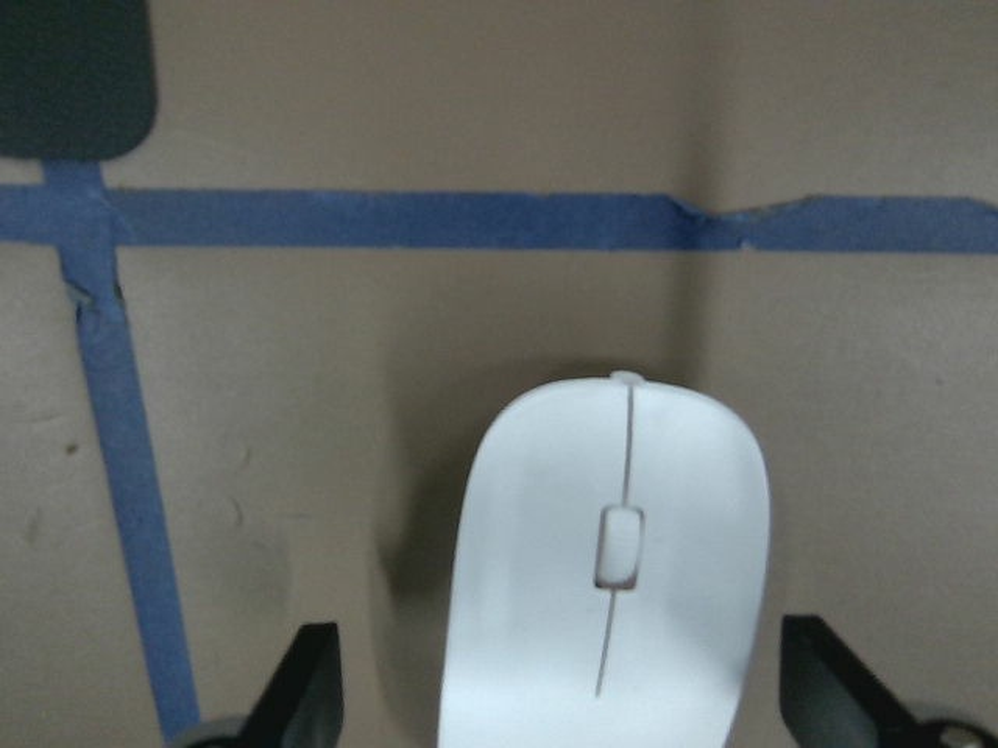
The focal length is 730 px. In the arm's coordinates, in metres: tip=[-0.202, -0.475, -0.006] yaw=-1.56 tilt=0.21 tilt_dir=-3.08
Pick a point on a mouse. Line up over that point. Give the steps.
Mouse: at (608, 583)
Spot straight below the gripper: (555, 634)
Error right in the picture ≈ 0.008 m
Error up in the picture ≈ 0.028 m
Picture right, in the arm's axes = (cos(yaw), sin(yaw)) = (cos(-1.56), sin(-1.56)) = (0.011, -1.000)
Picture up, in the arm's axes = (-sin(yaw), cos(yaw)) = (1.000, 0.011)
Move = error right · picture right + error up · picture up = 0.008 · (0.011, -1.000) + 0.028 · (1.000, 0.011) = (0.028, -0.008) m
Target = tip + move = (-0.202, -0.475) + (0.028, -0.008) = (-0.174, -0.483) m
Length of the move = √(0.028² + (-0.008)²) = 0.029 m
Lined up to begin with (within 0.02 m)? 0.029 ≥ 0.02, so no
